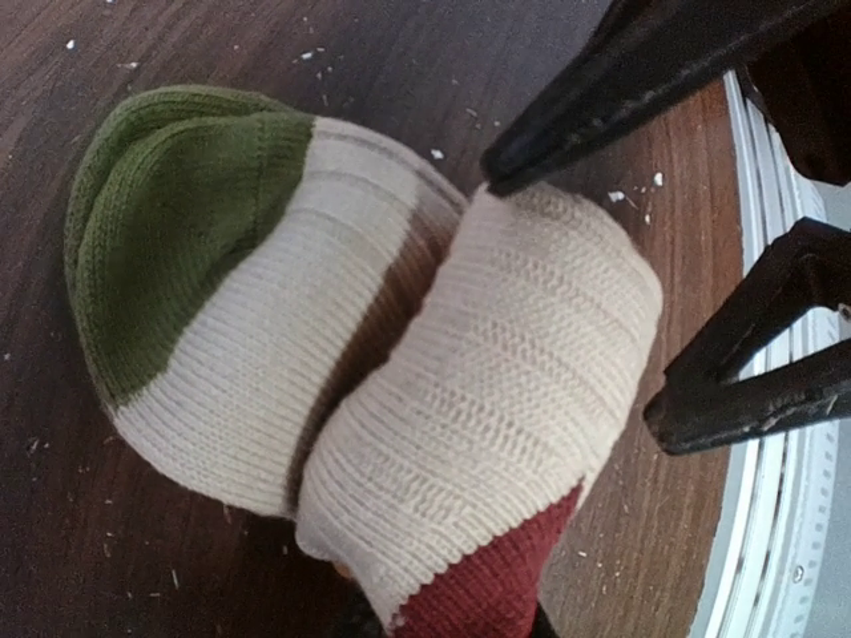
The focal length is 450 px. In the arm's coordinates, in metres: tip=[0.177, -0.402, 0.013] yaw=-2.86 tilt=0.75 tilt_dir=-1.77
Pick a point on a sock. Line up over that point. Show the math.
Sock: pixel (450, 471)
Spot straight below the gripper: (441, 560)
Gap right in the image: about -0.015 m, ignoring height (the point only appears right of the landing spot because of the viewpoint)
Gap up in the image: about 0.025 m
Image right, in the arm's axes = (cos(yaw), sin(yaw)) = (cos(-2.86), sin(-2.86)) = (-0.961, -0.278)
Image up, in the arm's axes = (-sin(yaw), cos(yaw)) = (0.278, -0.961)
Move = gap right * image right + gap up * image up = -0.015 * (-0.961, -0.278) + 0.025 * (0.278, -0.961) = (0.021, -0.020) m
Target = tip + move = (0.177, -0.402) + (0.021, -0.020) = (0.198, -0.422) m
Length of the move = sqrt(0.021^2 + (-0.020)^2) = 0.029 m
Lined up before the move (within 0.02 m)? 0.029 >= 0.02, so no
